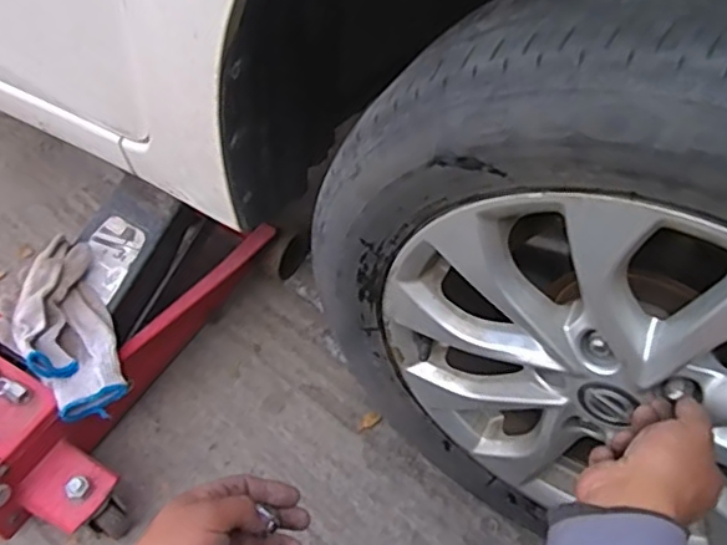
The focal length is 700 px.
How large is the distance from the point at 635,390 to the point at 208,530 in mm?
344

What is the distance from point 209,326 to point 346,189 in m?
0.507

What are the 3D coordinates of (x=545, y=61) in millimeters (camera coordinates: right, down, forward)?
(112, -130, 433)

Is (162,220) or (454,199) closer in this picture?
(454,199)

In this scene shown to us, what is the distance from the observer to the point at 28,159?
122.0cm

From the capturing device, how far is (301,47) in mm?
660

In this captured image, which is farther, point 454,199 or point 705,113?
point 454,199

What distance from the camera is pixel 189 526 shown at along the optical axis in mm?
486

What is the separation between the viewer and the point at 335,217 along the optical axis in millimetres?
618

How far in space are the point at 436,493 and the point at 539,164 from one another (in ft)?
1.837

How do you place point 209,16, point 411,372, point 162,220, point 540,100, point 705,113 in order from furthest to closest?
point 162,220
point 411,372
point 209,16
point 540,100
point 705,113

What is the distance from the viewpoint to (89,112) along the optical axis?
71.8 centimetres

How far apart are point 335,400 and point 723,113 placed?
67.7 cm

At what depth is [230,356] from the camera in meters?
1.000

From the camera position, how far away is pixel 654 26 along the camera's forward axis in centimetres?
41.1

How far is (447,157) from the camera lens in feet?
1.618

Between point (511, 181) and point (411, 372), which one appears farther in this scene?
point (411, 372)

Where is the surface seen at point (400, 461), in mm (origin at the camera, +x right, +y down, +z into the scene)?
(48, 246, 917)

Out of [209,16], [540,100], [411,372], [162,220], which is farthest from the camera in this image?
[162,220]

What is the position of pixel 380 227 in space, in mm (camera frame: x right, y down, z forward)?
(14, -38, 590)

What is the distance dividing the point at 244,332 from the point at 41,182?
478mm

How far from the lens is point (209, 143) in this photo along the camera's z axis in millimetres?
603

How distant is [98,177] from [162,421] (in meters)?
0.482
